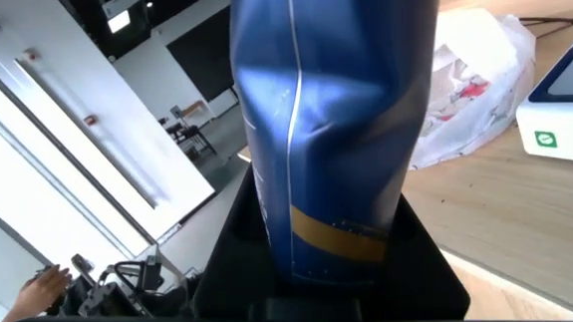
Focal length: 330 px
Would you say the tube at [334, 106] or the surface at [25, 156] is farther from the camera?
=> It would be the surface at [25, 156].
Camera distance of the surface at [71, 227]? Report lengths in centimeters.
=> The depth is 302.1 cm.
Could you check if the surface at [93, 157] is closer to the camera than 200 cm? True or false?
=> False.
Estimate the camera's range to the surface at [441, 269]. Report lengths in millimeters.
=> Its depth is about 75 mm.
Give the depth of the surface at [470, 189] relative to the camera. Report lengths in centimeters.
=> I'd estimate 35.8 cm.
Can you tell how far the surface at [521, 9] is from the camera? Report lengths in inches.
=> I'd say 23.9 in.
